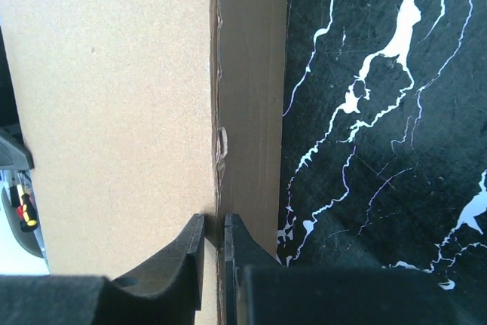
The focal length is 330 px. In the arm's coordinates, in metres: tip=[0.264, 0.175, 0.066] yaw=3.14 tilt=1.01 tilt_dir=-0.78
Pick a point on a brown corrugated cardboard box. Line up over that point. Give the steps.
Brown corrugated cardboard box: at (142, 72)
Going straight down, the gripper lands at: (260, 207)
Gap right in the image ≈ -0.043 m
Gap up in the image ≈ 0.067 m
Image right, in the arm's axes = (cos(yaw), sin(yaw)) = (cos(3.14), sin(3.14)) = (-1.000, 0.002)
Image up, in the arm's axes = (-sin(yaw), cos(yaw)) = (-0.002, -1.000)
Move = gap right × image right + gap up × image up = -0.043 × (-1.000, 0.002) + 0.067 × (-0.002, -1.000) = (0.043, -0.067) m
New position = tip + move = (0.264, 0.175) + (0.043, -0.067) = (0.307, 0.108) m
Length of the move = √(0.043² + (-0.067)²) = 0.080 m
Already lined up (within 0.02 m)? 0.080 ≥ 0.02, so no
